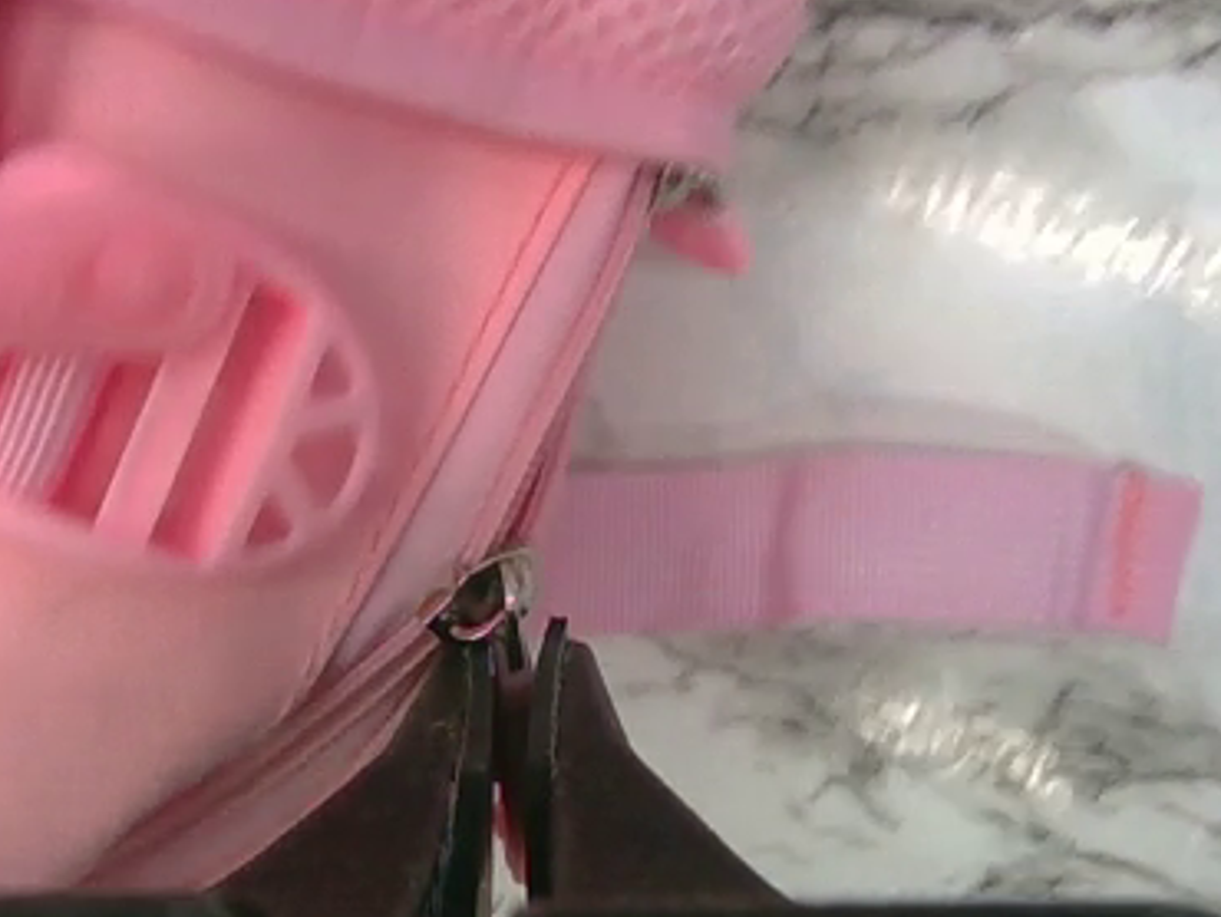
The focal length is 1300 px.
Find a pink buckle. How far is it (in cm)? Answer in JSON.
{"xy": [216, 450], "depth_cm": 13.3}
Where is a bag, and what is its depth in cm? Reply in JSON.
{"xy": [103, 146], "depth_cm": 12.6}
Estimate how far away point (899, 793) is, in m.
0.221
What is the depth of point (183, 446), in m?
0.130
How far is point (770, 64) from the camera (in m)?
0.146
